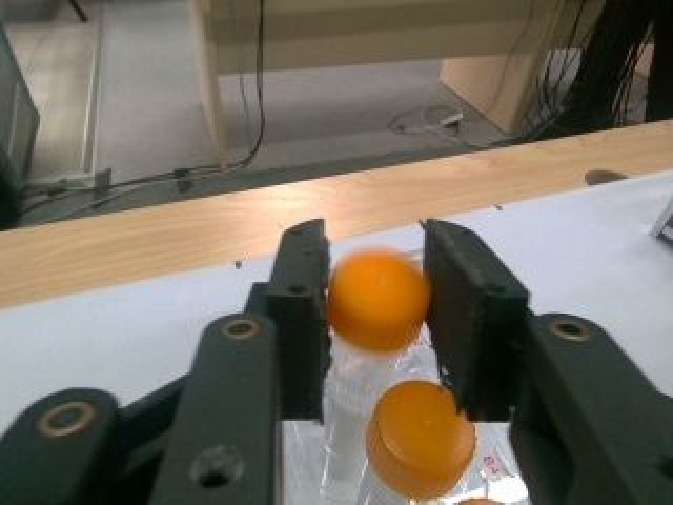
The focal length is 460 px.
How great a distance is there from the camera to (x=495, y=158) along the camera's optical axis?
1.460ft

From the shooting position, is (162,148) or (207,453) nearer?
(207,453)

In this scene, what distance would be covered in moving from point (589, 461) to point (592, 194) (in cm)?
37.2

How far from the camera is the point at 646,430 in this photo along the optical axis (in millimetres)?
51

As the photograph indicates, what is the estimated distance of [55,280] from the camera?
0.297 metres

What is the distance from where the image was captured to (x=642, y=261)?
1.029 ft

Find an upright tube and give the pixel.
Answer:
(377, 301)

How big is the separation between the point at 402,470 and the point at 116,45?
9.475ft

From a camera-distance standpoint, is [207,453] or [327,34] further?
[327,34]

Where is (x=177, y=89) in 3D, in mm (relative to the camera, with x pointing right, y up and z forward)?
(-725, 743, 2063)

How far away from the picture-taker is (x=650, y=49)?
51.48 inches

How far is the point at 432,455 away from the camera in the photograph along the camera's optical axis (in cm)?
7.6

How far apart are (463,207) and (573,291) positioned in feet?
0.398

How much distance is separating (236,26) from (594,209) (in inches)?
47.31

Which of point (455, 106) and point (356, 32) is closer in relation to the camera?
point (356, 32)

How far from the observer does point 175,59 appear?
7.563 ft

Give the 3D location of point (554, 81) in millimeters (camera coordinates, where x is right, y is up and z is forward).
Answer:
(803, 632, 1692)

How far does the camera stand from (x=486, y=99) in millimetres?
1889
